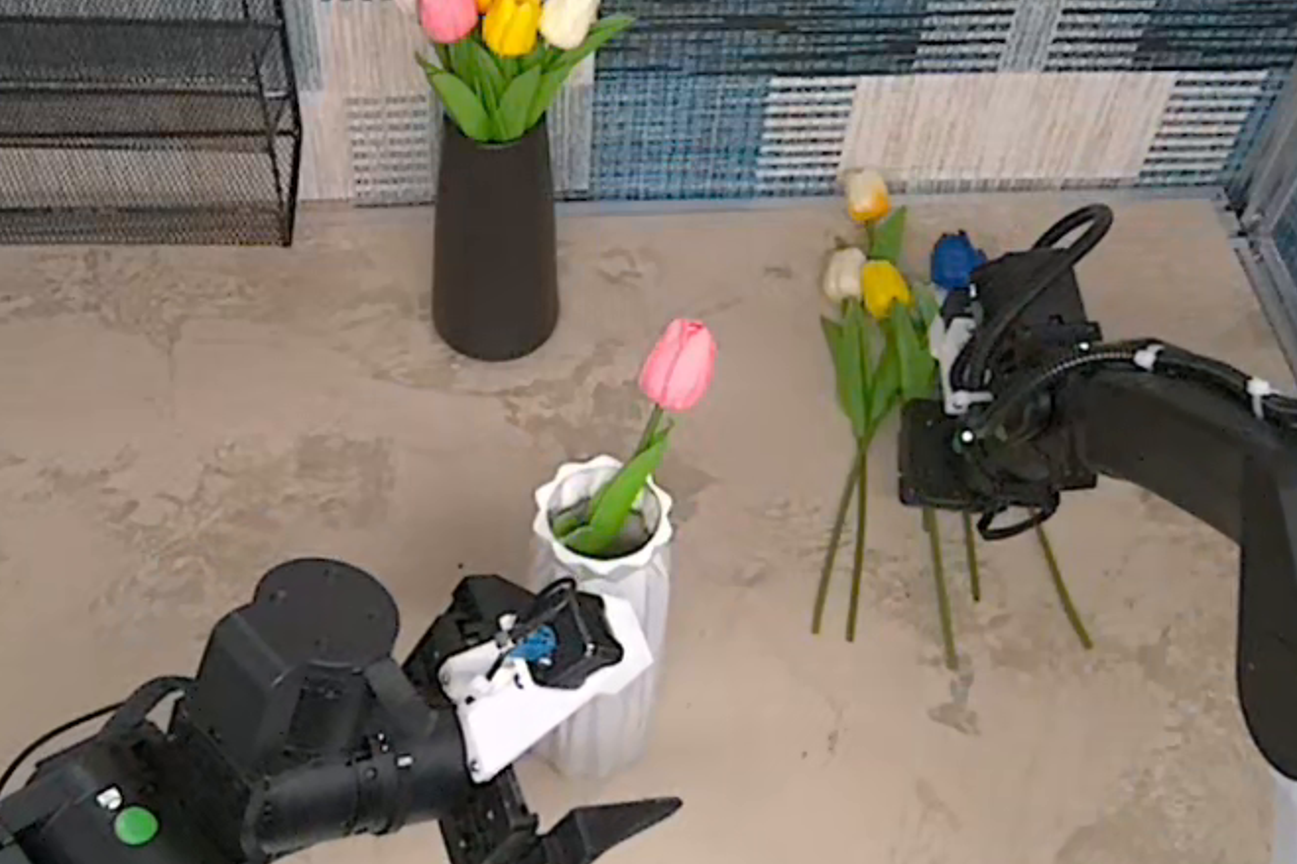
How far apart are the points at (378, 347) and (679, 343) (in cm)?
45.7
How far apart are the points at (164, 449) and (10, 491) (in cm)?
11.1
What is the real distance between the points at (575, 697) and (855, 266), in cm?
64.9
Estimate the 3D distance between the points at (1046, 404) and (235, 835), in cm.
48.3
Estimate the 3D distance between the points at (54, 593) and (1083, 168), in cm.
91.1
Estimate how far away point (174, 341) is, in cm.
115.0
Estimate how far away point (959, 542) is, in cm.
103.8
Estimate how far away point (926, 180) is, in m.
1.284
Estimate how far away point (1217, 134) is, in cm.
125.0
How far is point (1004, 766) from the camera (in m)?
0.930
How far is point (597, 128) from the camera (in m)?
1.231
